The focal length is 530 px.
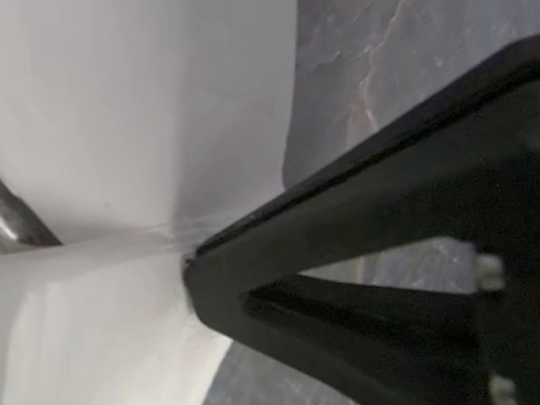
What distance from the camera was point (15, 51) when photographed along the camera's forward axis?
0.099 m

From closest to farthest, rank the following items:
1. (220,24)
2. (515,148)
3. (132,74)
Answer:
(515,148)
(132,74)
(220,24)

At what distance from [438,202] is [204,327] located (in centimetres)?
6.9

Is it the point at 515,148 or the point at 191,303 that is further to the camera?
the point at 191,303

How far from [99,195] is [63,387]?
0.131 ft

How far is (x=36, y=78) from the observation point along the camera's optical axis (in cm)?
10.3

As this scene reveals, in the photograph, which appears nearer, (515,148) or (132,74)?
(515,148)

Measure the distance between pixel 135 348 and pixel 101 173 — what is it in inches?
1.52

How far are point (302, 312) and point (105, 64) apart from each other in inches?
2.69

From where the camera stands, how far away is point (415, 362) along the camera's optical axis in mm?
120

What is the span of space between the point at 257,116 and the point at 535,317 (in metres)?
0.088

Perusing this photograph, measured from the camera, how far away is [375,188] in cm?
10.0

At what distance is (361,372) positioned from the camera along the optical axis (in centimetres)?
11.7

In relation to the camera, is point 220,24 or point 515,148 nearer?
point 515,148

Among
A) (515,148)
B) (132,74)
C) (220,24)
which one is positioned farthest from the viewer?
(220,24)

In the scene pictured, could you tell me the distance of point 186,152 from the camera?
5.42 inches

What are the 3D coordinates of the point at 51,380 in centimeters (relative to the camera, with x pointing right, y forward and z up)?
(-4.3, 10.0, -3.4)

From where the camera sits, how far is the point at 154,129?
12.9cm

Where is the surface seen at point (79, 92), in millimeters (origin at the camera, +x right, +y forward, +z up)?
(-41, 112, 23)

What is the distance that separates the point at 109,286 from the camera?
0.364ft

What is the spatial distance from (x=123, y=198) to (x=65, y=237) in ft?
0.060

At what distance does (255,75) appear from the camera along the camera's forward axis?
16.1 cm

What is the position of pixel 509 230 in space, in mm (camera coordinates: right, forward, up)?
(31, 89, -4)
